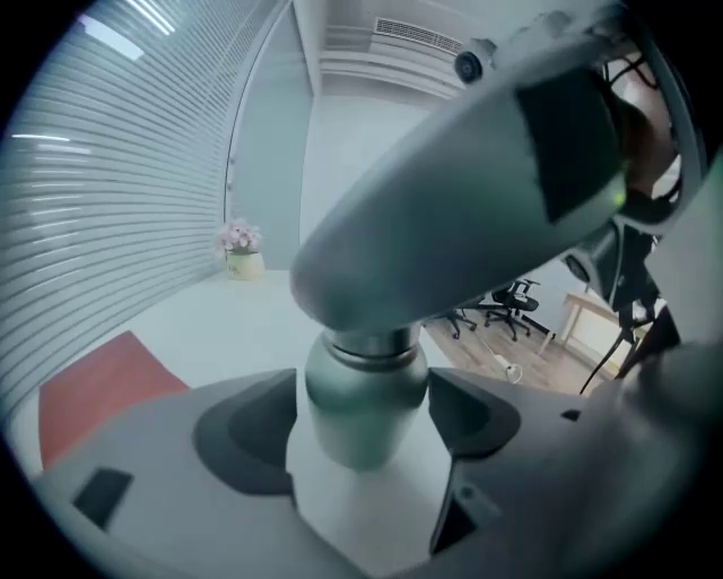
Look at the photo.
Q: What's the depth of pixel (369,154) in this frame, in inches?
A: About 61.4 in.
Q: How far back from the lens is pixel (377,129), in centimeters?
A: About 150.1 cm.
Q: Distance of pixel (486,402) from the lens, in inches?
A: About 1.4 in.
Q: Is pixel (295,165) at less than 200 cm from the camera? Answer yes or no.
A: Yes.
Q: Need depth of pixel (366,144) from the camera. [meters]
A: About 1.523 m.
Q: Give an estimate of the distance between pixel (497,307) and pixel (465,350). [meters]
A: About 1.372 m.
